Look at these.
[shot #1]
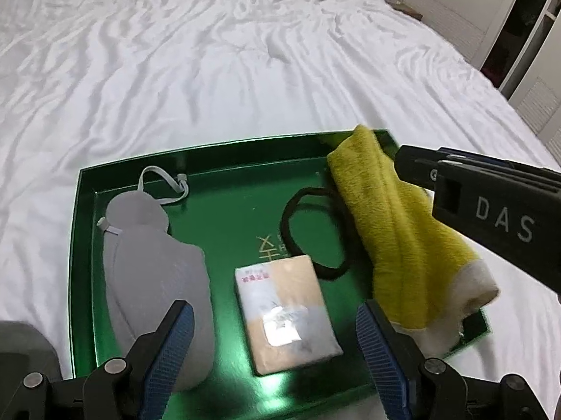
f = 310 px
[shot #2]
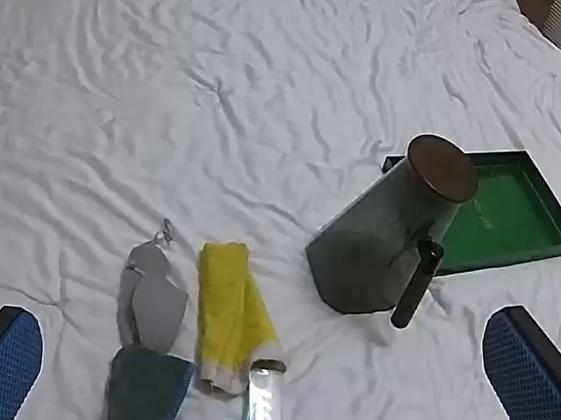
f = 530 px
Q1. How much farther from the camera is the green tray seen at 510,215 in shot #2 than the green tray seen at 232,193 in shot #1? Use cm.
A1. 55.6 cm

